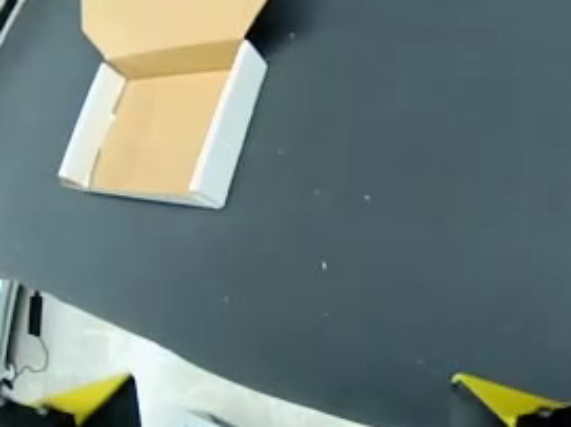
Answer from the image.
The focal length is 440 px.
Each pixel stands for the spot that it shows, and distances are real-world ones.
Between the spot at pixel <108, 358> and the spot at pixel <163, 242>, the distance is 119.3 centimetres.
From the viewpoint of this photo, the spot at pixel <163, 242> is 39.0 centimetres away.
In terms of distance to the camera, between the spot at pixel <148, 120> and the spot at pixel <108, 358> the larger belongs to the spot at pixel <108, 358>.
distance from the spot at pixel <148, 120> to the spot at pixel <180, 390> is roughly 98.6 centimetres
